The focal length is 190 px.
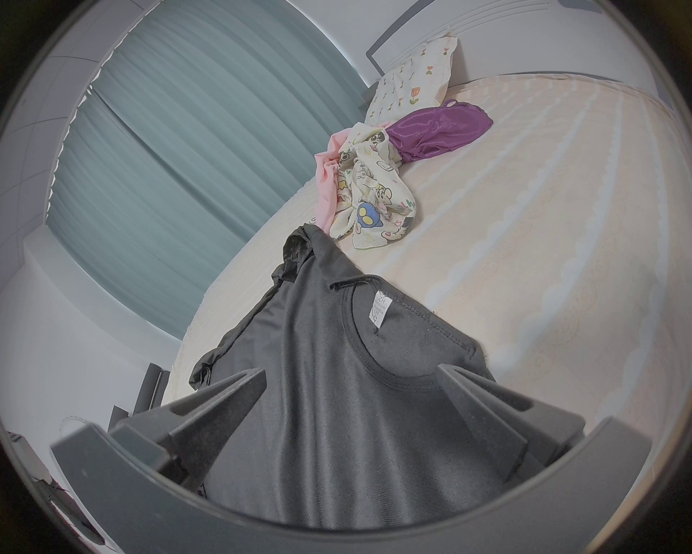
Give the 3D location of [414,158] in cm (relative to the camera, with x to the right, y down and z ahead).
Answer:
(14.3, -24.7, 33.7)

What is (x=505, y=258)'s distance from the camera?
5.06 inches

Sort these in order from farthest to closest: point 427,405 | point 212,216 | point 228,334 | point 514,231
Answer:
1. point 212,216
2. point 228,334
3. point 514,231
4. point 427,405

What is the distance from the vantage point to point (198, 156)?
1.046m

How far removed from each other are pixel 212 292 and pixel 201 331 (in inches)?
18.09

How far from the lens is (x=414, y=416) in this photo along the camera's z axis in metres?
0.106

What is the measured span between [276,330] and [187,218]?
169.6cm

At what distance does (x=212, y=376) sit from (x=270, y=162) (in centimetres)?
147.5

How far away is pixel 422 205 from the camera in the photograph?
0.239 metres

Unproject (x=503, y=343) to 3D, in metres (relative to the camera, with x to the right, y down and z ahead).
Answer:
(0.107, 0.045, 0.099)

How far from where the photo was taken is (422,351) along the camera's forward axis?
0.134 m

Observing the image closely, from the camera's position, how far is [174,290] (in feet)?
5.105

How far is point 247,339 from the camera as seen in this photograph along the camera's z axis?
32.1 centimetres

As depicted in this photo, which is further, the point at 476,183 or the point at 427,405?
the point at 476,183

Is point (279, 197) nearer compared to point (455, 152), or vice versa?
point (455, 152)

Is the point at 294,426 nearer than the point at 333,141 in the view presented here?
Yes

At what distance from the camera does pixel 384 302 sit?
6.82 inches

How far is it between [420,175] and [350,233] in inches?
6.41

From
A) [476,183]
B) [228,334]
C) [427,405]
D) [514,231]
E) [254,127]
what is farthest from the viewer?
[254,127]

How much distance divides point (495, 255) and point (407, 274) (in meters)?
0.087

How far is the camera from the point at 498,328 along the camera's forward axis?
4.20 inches

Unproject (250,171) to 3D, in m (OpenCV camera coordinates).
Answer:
(-0.745, -0.829, 1.249)

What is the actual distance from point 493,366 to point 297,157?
1.637 meters
